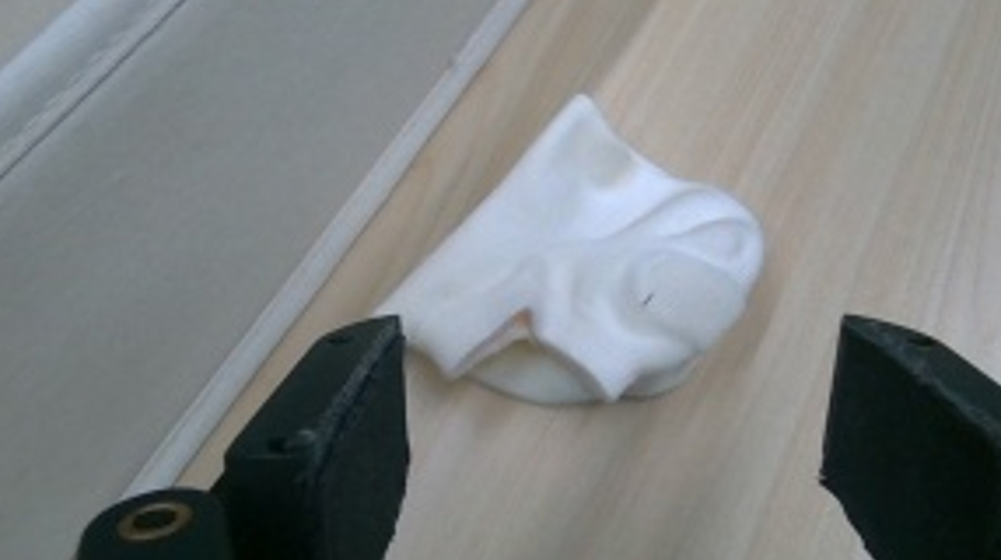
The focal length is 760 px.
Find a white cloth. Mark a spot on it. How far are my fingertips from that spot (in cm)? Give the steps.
Where the fingertips would meet: pixel (617, 369), depth ~ 11.4 cm
White cloth: pixel (572, 302), depth ~ 19.1 cm
Ahead = object depth - fingertip depth = 19.1 - 11.4 = 7.7 cm
Right of the fingertips ~ -0.5 cm
Down from the fingertips ~ -1.2 cm
Total distance = sqrt(ahead**2 + right**2 + down**2) = sqrt(7.7**2 + (-0.5)**2 + (-1.2)**2) = 7.8 cm
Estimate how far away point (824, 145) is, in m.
0.23
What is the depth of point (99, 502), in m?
0.18
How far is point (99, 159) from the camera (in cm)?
14.1
